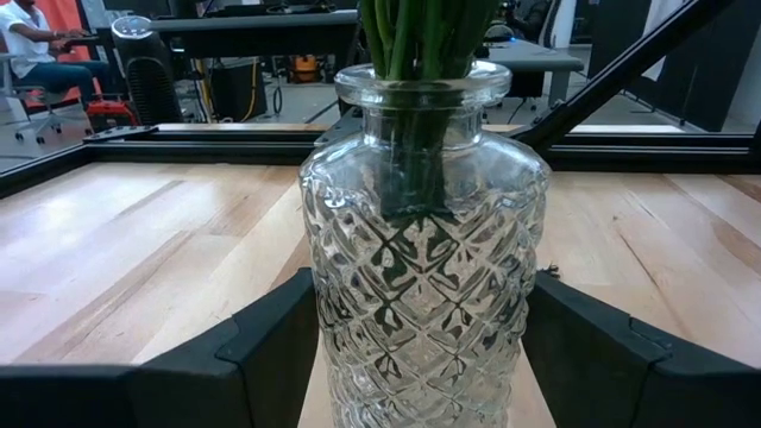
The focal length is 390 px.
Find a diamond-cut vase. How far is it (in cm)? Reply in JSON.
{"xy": [426, 266], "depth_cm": 7.4}
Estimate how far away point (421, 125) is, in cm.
7.0
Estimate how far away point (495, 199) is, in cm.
7.2
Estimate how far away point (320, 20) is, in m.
0.669
